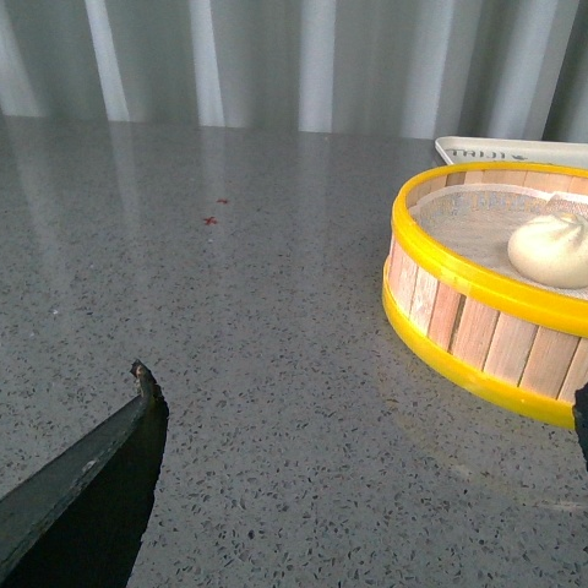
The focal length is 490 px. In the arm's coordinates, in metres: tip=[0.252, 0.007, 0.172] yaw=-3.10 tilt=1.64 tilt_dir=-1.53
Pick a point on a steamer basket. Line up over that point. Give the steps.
Steamer basket: pixel (518, 332)
Spot straight below the gripper: below the image
Gap right in the image: about 0.082 m
Gap up in the image: about 0.111 m
Image right, in the arm's axes = (cos(yaw), sin(yaw)) = (cos(-3.10), sin(-3.10)) = (-0.999, -0.042)
Image up, in the arm's axes = (-sin(yaw), cos(yaw)) = (0.042, -0.999)
Move = gap right * image right + gap up * image up = 0.082 * (-0.999, -0.042) + 0.111 * (0.042, -0.999) = (-0.077, -0.114) m
New position = tip + move = (0.252, 0.007) + (-0.077, -0.114) = (0.175, -0.107) m
Distance to move = sqrt((-0.077)^2 + (-0.114)^2) = 0.138 m
Already lined up (within 0.02 m)? 0.138 >= 0.02, so no
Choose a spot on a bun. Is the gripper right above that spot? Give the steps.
Bun: pixel (560, 250)
Spot straight below the gripper: below the image
Gap right in the image: about 0.131 m
Gap up in the image: about 0.184 m
Image right, in the arm's axes = (cos(yaw), sin(yaw)) = (cos(-3.10), sin(-3.10)) = (-0.999, -0.042)
Image up, in the arm's axes = (-sin(yaw), cos(yaw)) = (0.042, -0.999)
Move = gap right * image right + gap up * image up = 0.131 * (-0.999, -0.042) + 0.184 * (0.042, -0.999) = (-0.123, -0.189) m
New position = tip + move = (0.252, 0.007) + (-0.123, -0.189) = (0.129, -0.182) m
Distance to move = sqrt((-0.123)^2 + (-0.189)^2) = 0.225 m
Lined up (within 0.02 m)? 0.225 >= 0.02, so no
